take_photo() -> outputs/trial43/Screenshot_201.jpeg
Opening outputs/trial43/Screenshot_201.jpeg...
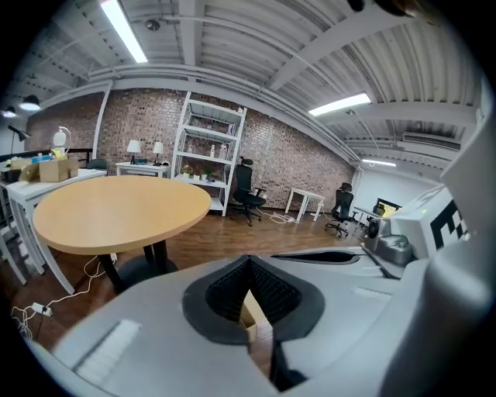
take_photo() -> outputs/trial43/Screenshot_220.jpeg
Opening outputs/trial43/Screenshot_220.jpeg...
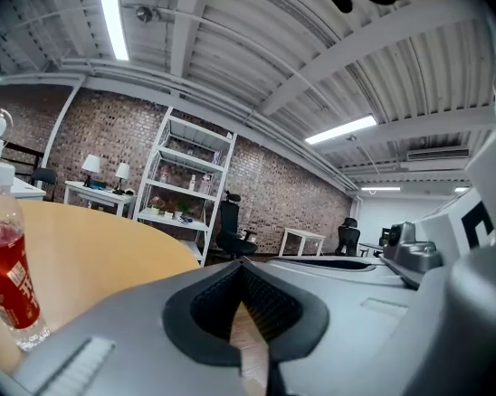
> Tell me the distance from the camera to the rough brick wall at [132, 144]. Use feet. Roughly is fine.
6 ft.
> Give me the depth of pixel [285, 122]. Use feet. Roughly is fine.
9 ft.
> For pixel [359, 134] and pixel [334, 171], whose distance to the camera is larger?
Pixel [334, 171].
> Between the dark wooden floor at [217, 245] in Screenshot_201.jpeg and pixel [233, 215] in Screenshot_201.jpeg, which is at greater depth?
Pixel [233, 215] in Screenshot_201.jpeg.
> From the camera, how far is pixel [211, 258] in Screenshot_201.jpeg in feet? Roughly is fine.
4 ft.
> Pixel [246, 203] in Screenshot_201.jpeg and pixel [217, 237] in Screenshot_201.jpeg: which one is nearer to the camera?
Pixel [217, 237] in Screenshot_201.jpeg.
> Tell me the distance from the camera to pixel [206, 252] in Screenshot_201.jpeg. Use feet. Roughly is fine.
4 ft.
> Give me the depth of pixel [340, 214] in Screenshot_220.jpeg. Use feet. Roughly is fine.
15 ft.
